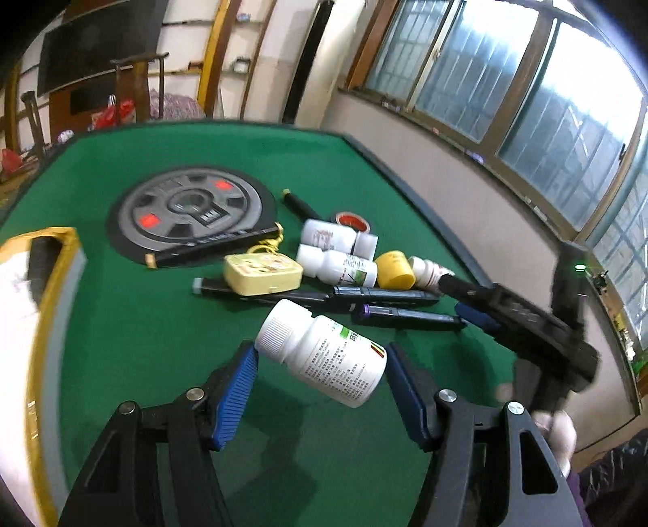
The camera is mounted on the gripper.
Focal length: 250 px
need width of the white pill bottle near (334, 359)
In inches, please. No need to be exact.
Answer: 1
